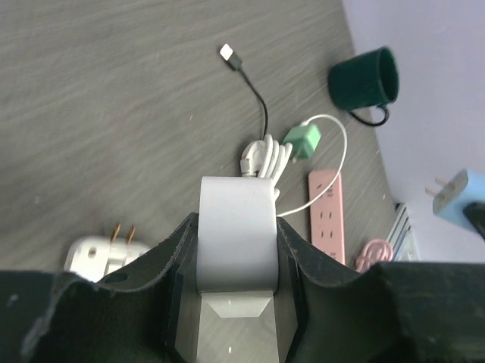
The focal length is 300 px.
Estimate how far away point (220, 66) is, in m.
0.333
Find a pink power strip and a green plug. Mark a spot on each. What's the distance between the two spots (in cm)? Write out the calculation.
Pink power strip: pixel (327, 209), depth ≈ 42.8 cm
Green plug: pixel (304, 138), depth ≈ 36.7 cm
Gap across the image ≈ 10.5 cm
Depth gap = 42.8 − 36.7 = 6.1 cm
Distance = √(gap across the image² + depth gap²) = √(10.5² + 6.1²) = 12.1 cm
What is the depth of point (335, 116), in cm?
51.2
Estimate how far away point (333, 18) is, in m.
0.518
